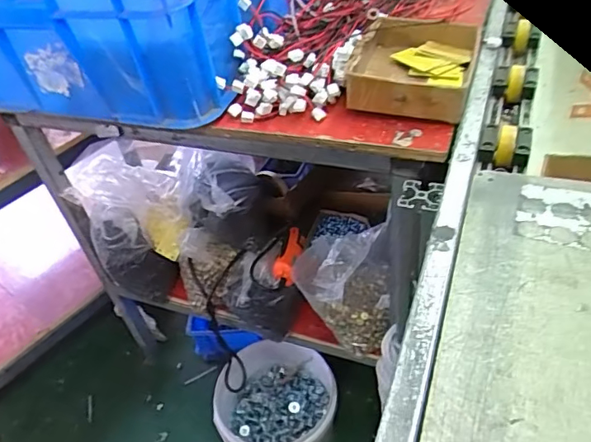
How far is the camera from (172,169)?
3.887 feet

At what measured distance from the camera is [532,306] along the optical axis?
0.376m

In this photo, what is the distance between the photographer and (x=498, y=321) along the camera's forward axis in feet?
1.210

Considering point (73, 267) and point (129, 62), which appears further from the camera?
point (73, 267)

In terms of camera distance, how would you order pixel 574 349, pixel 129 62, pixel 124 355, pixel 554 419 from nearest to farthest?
pixel 554 419 < pixel 574 349 < pixel 129 62 < pixel 124 355

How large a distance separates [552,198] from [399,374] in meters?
0.230

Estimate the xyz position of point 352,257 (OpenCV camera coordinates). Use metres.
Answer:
(0.080, 0.051, 0.707)

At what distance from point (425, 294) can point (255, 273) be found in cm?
55.1

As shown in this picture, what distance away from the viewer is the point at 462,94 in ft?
1.768

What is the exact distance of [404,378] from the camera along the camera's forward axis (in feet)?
1.124

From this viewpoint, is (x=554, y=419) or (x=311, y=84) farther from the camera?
(x=311, y=84)

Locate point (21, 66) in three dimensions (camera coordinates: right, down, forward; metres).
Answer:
(-0.355, -0.200, 0.660)

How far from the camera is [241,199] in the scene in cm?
88.1

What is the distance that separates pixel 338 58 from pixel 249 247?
1.437 feet

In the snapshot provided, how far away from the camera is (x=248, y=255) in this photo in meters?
0.945

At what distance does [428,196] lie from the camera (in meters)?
0.502

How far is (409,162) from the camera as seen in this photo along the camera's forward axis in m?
0.566

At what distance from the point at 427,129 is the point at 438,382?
31.8 cm

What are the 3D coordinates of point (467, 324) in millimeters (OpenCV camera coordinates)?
(125, 75, 369)

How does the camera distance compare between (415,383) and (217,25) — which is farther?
(217,25)

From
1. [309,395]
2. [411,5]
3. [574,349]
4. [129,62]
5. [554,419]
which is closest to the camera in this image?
[554,419]

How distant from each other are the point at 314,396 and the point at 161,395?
0.396m

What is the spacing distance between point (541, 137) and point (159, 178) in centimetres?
63.5
